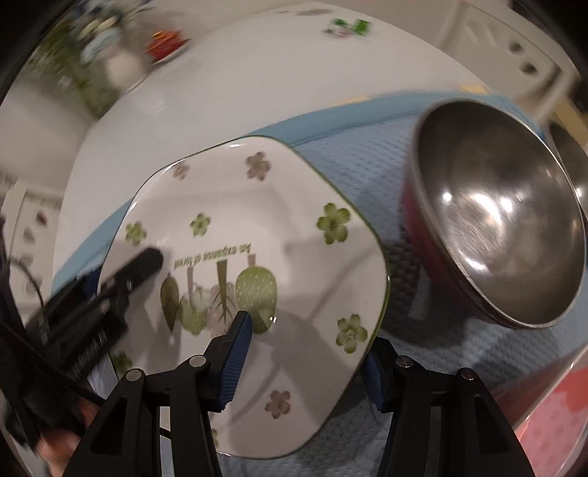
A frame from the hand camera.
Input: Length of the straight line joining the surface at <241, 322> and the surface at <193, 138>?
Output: about 18.9 centimeters
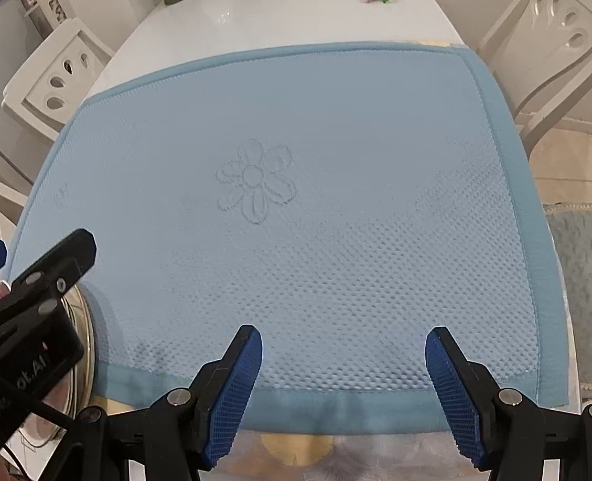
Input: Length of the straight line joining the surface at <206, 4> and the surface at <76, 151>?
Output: about 50.5 centimeters
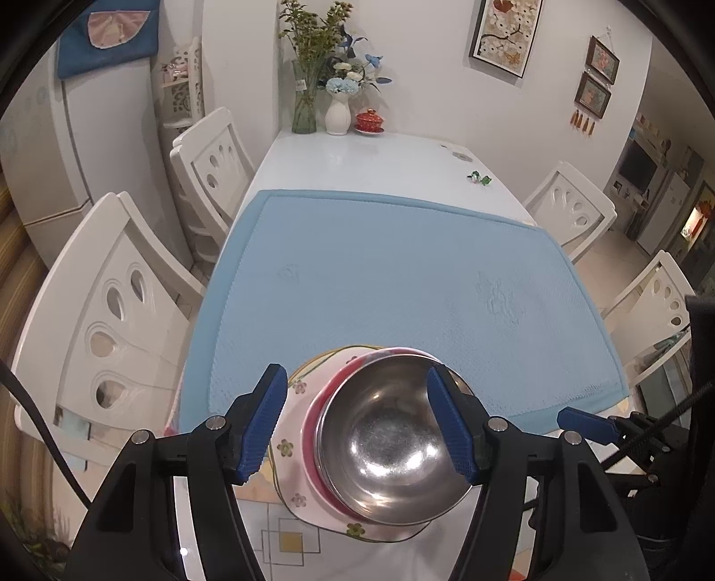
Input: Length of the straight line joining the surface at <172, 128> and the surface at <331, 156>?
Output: about 63.5 centimeters
